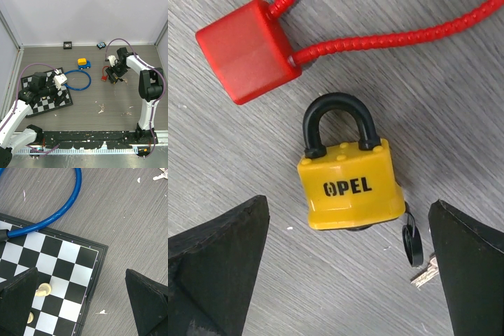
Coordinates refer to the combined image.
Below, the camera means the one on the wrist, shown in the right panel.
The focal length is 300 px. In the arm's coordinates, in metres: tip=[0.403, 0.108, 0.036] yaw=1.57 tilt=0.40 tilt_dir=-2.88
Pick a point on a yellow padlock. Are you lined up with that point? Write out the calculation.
Yellow padlock: at (350, 183)
Spot straight below the gripper: (348, 203)
Offset right in the image ≈ 0.002 m
Offset up in the image ≈ 0.014 m
Image right, in the arm's axes = (cos(yaw), sin(yaw)) = (cos(1.57), sin(1.57)) = (0.001, 1.000)
Image up, in the arm's axes = (-sin(yaw), cos(yaw)) = (-1.000, 0.001)
Move = offset right × image right + offset up × image up = 0.002 × (0.001, 1.000) + 0.014 × (-1.000, 0.001) = (-0.014, 0.002) m
New position = tip + move = (0.403, 0.108) + (-0.014, 0.002) = (0.389, 0.110) m
Length of the move = √((-0.014)² + 0.002²) = 0.014 m
Lined up (within 0.02 m)? 0.014 < 0.02, so yes
